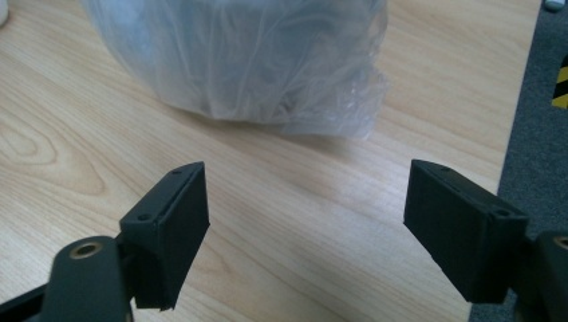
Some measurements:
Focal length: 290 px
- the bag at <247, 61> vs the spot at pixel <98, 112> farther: the spot at pixel <98, 112>
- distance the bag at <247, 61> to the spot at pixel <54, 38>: 0.183 metres
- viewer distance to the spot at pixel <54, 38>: 0.209 metres
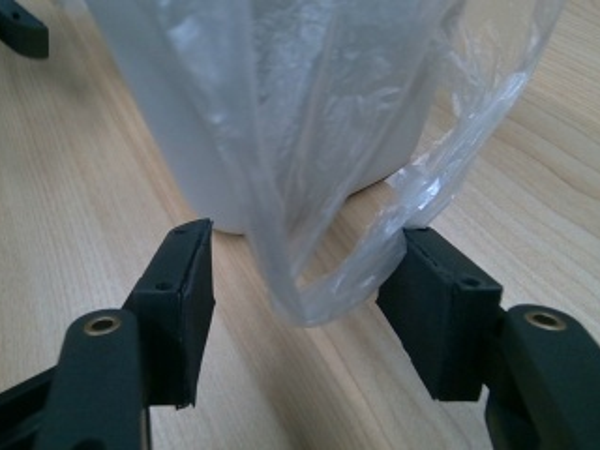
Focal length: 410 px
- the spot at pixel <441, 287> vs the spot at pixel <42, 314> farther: the spot at pixel <42, 314>
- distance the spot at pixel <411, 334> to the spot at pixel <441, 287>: 0.018 metres
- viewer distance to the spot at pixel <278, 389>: 0.131 metres
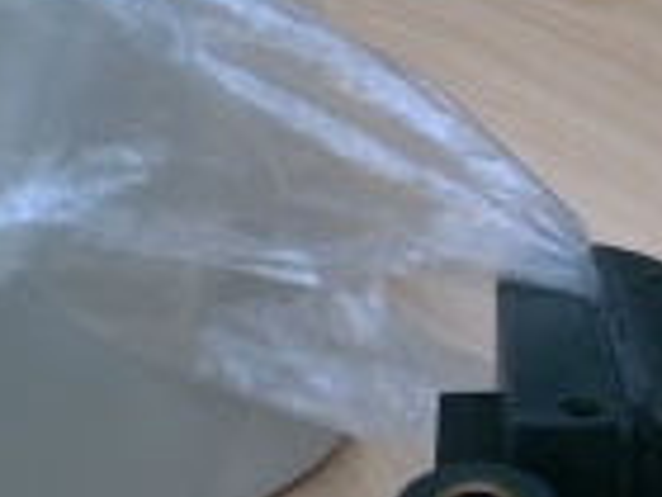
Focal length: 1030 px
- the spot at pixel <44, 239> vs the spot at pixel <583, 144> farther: the spot at pixel <583, 144>
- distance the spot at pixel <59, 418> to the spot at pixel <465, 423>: 0.113 metres
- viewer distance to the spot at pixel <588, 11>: 0.351 metres
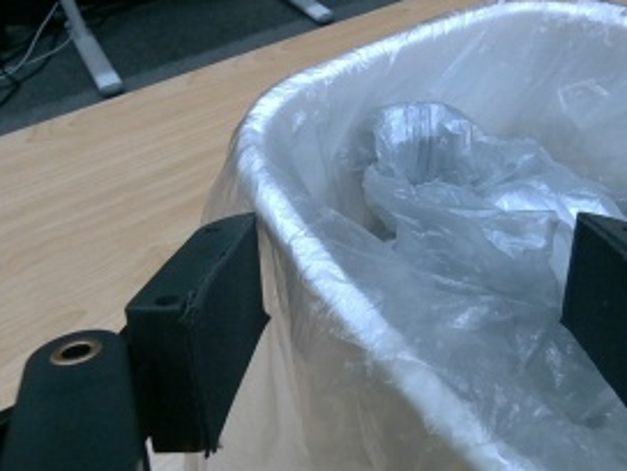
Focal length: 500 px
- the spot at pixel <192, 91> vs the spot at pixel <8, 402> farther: the spot at pixel <192, 91>
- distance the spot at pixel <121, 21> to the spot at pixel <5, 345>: 1.942 metres
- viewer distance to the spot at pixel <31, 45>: 1.816 metres
